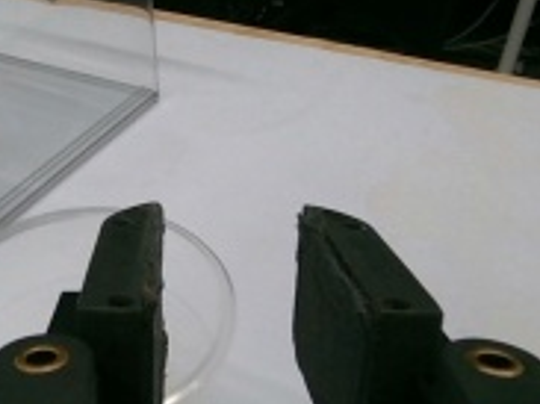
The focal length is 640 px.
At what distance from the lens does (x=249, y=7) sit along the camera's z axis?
6.024ft

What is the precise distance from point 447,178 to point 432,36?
58.49 inches

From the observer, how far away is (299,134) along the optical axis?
37.9 centimetres

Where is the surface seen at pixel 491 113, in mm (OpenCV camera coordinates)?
(129, -52, 405)

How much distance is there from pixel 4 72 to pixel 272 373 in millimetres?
172

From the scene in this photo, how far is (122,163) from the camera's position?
1.139 ft

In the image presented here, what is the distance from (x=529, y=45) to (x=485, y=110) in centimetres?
179.4

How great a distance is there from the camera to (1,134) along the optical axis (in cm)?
28.1

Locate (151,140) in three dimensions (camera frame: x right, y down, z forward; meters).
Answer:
(-0.069, -0.036, 0.366)

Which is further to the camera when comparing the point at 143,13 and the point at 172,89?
the point at 172,89

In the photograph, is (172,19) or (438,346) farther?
(172,19)

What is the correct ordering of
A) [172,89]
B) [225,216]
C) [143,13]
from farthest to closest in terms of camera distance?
[172,89] > [143,13] > [225,216]

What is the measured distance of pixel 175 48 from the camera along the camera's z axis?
46.6 cm

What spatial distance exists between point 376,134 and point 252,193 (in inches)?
3.62

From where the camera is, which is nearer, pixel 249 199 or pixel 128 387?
pixel 128 387

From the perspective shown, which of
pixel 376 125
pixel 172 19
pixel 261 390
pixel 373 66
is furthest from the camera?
pixel 172 19

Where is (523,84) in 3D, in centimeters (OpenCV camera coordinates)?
(16.0, -7.5, 44.3)

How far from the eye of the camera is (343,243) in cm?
9.3

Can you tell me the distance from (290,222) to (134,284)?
0.773 feet

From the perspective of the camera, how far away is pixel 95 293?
0.076 metres

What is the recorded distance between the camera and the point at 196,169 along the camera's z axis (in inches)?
13.59

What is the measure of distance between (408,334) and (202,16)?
63.14 inches

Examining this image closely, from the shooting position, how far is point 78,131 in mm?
337
